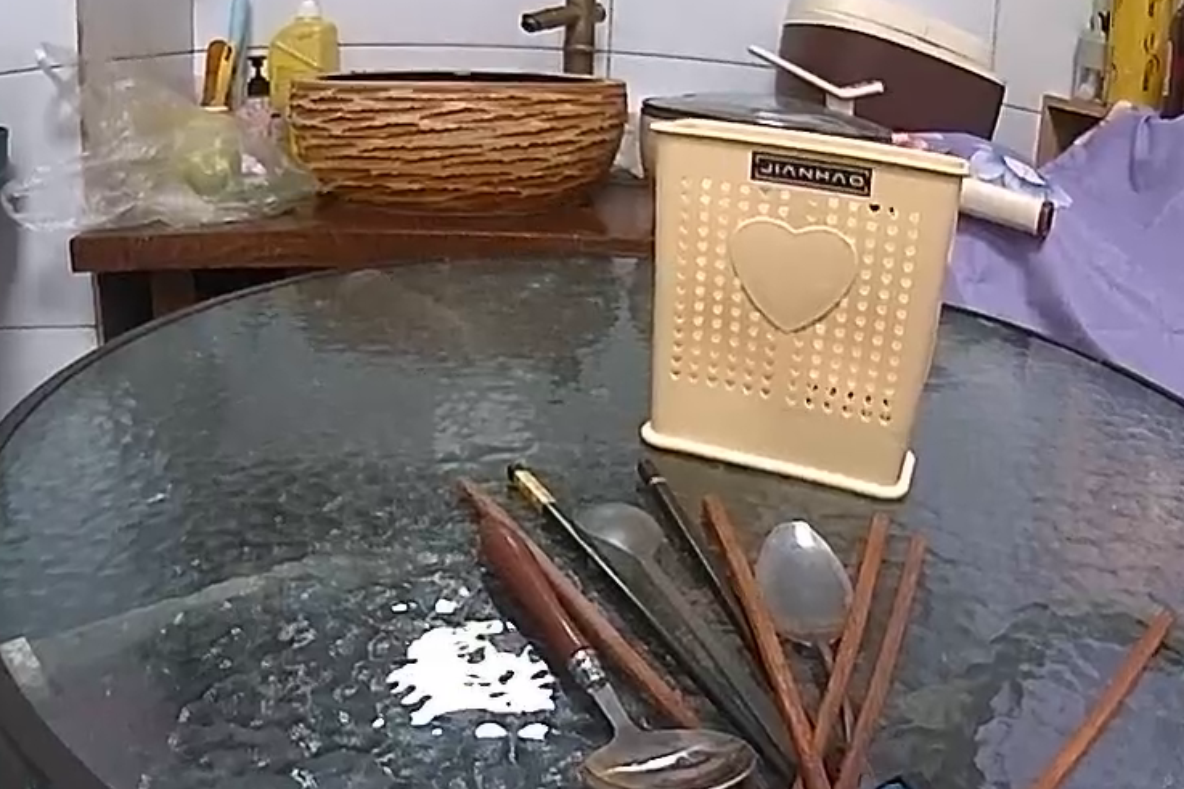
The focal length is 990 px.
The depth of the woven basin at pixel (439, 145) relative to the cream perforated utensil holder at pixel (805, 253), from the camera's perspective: farther.
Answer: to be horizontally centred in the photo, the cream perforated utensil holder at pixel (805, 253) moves left.
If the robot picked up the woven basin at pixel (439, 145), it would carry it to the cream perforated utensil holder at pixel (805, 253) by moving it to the right in the frame.
